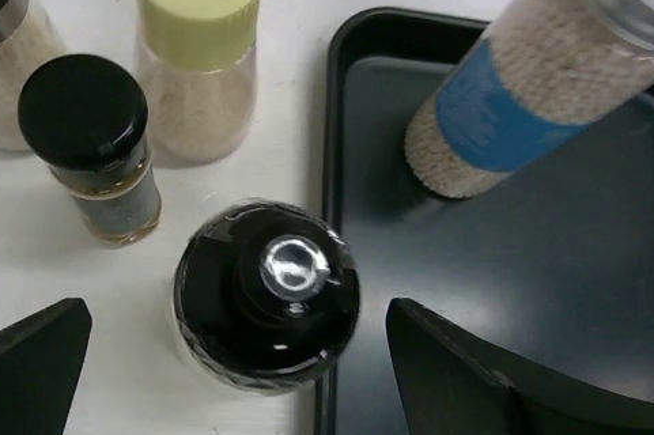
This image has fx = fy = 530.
the round black cap at pixel (82, 108), width
No need to be exact. Write numbers in words. four centimetres
Straight-line distance, the black tray at pixel (566, 265) to the round black cap at pixel (82, 108)? No need to be exact. Write numbers in words. twenty-seven centimetres
Which is farther out, the black tray at pixel (566, 265) or the round black cap at pixel (82, 108)? the black tray
